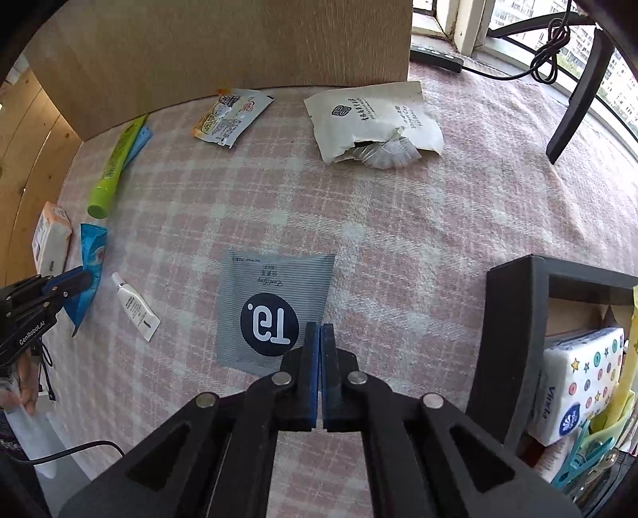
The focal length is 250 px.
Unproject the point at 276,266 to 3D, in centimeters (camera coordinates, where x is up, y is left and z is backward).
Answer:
(-0.1, 2.8, -15.6)

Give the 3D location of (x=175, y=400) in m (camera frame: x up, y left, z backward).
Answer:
(-0.111, 0.118, -0.151)

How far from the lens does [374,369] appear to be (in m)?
0.137

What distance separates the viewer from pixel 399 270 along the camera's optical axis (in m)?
0.145

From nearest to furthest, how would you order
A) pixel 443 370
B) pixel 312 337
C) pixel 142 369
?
pixel 312 337 → pixel 443 370 → pixel 142 369

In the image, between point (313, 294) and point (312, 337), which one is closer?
point (312, 337)

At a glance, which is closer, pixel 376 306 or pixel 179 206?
pixel 376 306

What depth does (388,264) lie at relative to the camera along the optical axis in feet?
0.481

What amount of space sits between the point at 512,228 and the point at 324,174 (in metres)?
0.145

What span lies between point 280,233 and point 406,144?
0.104m

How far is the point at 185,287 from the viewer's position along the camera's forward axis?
0.164 meters

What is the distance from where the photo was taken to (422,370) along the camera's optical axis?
133 mm

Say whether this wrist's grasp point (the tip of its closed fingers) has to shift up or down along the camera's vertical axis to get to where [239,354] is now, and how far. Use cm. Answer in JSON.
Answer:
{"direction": "down", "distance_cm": 2.4}

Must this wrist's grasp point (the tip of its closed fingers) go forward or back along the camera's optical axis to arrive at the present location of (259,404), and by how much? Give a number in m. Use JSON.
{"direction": "back", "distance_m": 0.066}

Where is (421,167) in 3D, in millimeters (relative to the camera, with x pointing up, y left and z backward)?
(69, -72, -154)

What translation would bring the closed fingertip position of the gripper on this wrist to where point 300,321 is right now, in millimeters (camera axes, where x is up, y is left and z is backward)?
(2, 13, -18)

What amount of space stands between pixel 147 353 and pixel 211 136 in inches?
7.80

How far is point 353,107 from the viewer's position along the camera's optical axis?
0.481 ft

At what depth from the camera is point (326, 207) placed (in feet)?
0.519

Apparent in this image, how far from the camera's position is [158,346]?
0.160 m

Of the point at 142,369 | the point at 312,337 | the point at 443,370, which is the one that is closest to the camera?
the point at 312,337

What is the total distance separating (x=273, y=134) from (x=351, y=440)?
233 mm

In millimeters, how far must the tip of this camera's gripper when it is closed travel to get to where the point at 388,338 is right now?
43

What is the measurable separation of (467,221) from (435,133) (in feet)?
0.234

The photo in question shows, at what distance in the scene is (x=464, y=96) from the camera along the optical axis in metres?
0.158

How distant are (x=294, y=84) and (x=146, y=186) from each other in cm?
17.1
